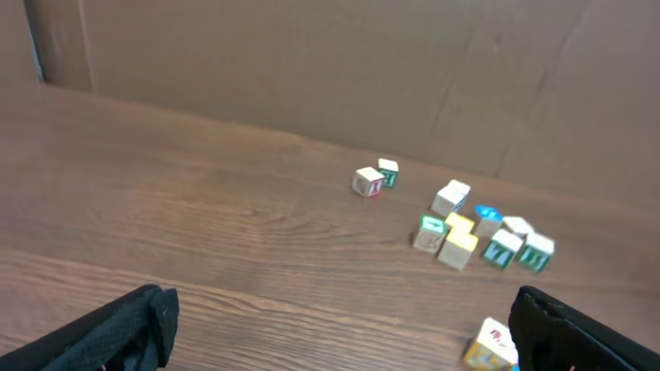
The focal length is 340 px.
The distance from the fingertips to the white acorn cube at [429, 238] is 12.5 inches.
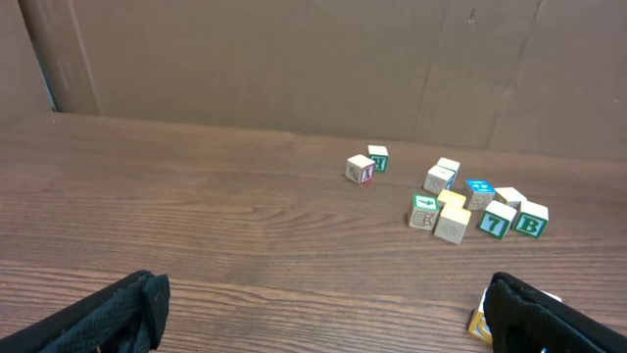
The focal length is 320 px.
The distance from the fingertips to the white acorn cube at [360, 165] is 14.7 inches.
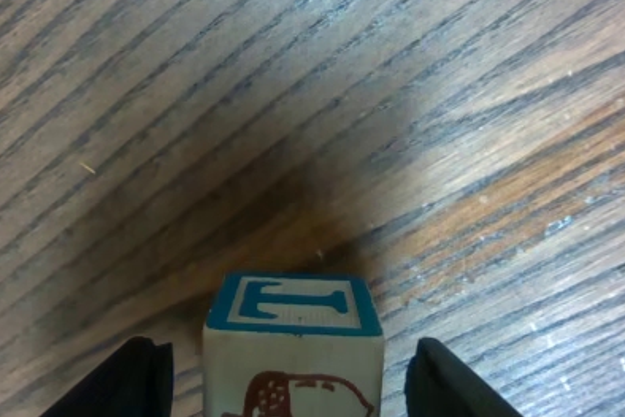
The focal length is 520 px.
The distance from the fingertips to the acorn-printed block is 0.6 inches.
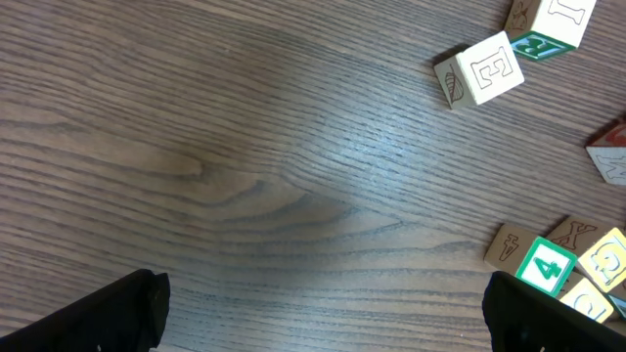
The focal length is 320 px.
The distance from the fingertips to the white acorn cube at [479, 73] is 5.9 inches.
